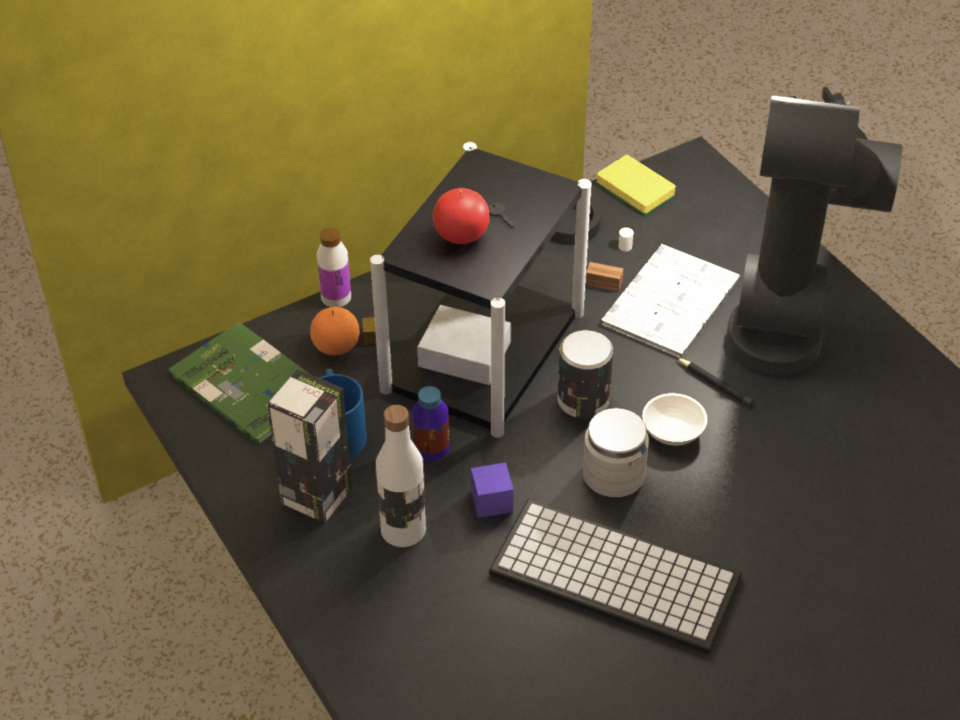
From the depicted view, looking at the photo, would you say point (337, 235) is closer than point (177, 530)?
Yes

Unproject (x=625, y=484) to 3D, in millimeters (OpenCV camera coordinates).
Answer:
(195, 167, 2191)

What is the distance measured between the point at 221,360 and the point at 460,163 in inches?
17.85

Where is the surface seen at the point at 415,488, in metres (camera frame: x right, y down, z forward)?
(-0.082, 0.164, 2.084)

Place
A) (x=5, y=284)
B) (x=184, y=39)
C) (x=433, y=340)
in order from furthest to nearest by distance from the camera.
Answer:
(x=5, y=284)
(x=184, y=39)
(x=433, y=340)

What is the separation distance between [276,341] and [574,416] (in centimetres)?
46.3

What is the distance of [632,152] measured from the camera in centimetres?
378.3

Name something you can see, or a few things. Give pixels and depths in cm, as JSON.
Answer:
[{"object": "bowl", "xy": [674, 419], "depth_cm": 230.7}]

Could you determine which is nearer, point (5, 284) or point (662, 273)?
point (662, 273)

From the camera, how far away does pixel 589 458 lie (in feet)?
7.160

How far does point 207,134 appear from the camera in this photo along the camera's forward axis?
2.643 metres

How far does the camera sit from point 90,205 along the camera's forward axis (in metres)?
2.608

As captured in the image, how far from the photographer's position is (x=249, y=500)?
2.215 m

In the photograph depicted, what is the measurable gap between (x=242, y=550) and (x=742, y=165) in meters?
1.965

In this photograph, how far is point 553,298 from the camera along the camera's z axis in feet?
8.065

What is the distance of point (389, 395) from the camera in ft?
7.698

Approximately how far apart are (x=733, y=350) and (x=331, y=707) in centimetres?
80.7

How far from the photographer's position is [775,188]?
219.4 cm
